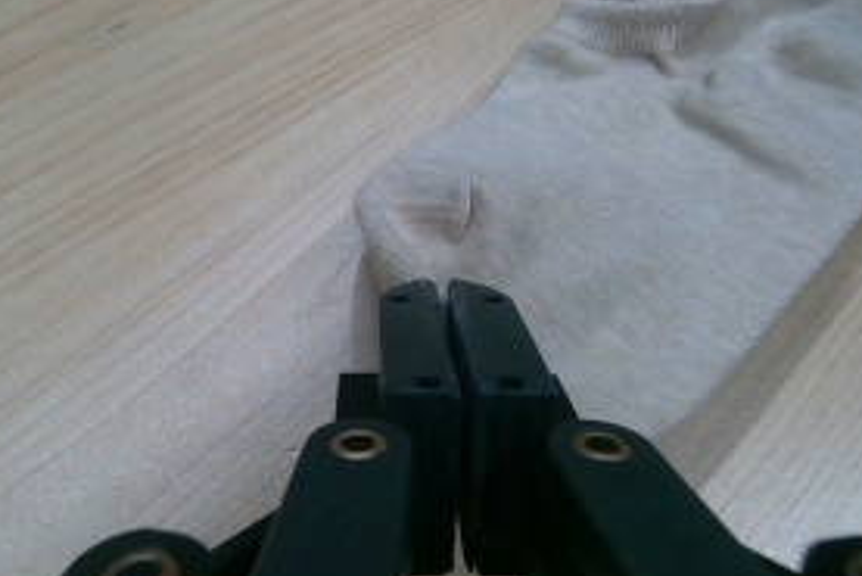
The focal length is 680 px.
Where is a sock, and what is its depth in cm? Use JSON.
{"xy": [645, 191], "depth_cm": 15.0}
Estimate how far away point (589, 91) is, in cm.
16.9
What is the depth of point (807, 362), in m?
0.144
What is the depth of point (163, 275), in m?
0.152
